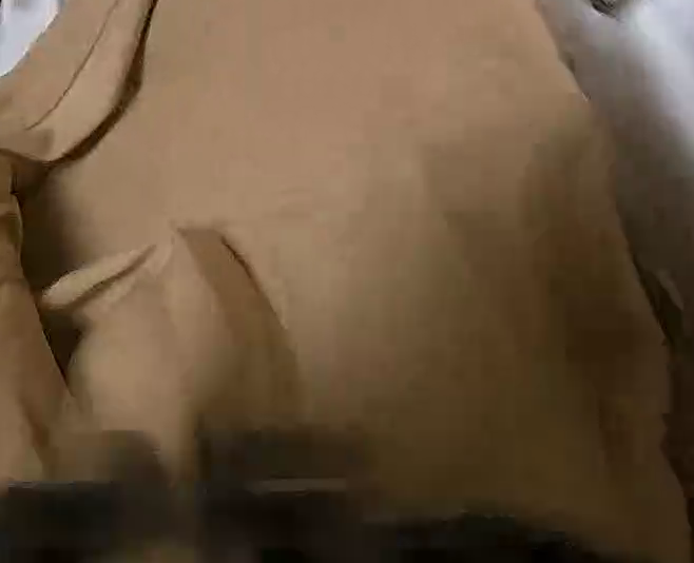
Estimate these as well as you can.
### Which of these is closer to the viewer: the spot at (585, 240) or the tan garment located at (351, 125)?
The spot at (585, 240).

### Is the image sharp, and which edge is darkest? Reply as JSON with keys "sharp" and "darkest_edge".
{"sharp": false, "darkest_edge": "bottom"}

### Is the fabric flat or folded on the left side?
It is folded and bunched there, with curved, overlapping edges.

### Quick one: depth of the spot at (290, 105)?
179 mm.

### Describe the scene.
A piece of tan fabric, apparently a garment, fills most of the view, with folds on the left. A pale grey-white surface shows at the upper right, and blurry dark shapes run along the bottom edge.

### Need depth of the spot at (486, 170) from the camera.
146 mm.

